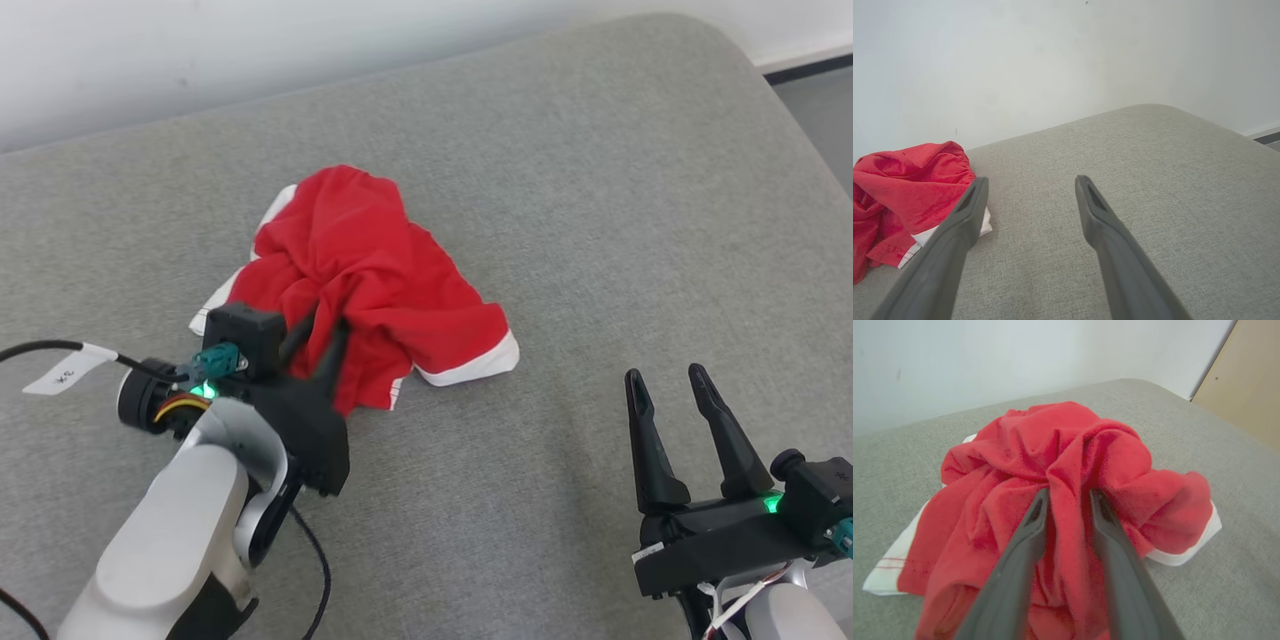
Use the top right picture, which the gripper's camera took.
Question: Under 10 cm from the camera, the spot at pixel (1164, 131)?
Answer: nope

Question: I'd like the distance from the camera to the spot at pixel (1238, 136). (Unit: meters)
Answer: Approximately 0.315 m.

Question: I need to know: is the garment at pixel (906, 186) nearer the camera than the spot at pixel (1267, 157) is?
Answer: yep

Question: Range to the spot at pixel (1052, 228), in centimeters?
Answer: It's roughly 21.0 cm from the lens.

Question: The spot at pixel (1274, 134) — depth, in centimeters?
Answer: Close to 77.4 cm.

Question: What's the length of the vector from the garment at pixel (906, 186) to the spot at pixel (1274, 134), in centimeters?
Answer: 101.9 cm or so.

